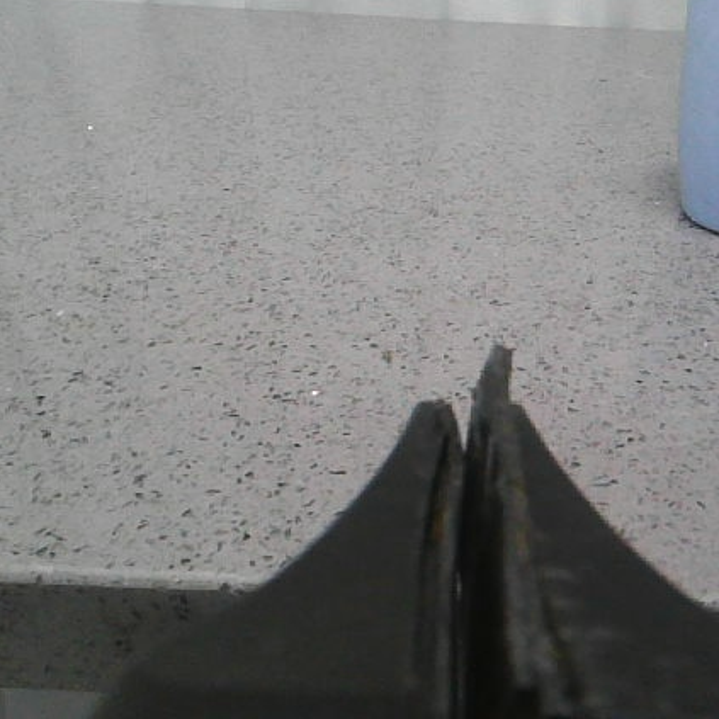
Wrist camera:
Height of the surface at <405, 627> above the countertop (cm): 9
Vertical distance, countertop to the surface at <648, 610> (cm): 9
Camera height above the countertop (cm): 15
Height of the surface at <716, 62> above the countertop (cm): 7
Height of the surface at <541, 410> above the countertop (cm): 0
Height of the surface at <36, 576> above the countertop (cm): 0
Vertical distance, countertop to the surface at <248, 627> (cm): 9
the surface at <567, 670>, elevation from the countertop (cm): 9
